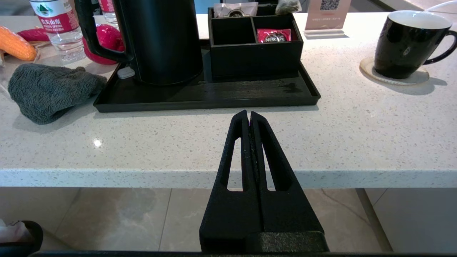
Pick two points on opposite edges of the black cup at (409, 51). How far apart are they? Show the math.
True size ≈ 13.4 cm
Edge pixels: (392, 83), (432, 13)
Apparent size = sqrt((432 - 392)^2 + (83 - 13)^2) = 81 px
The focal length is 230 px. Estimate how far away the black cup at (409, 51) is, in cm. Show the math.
Depth = focal length * true size / apparent size = 230 * 13.4 / 81 = 38.0 cm
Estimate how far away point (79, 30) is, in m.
0.482
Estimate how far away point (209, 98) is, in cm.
38.1
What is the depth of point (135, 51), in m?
0.369
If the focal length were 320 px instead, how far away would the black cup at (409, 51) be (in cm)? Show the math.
Depth = focal length * true size / apparent size = 320 * 13.4 / 81 = 52.9 cm
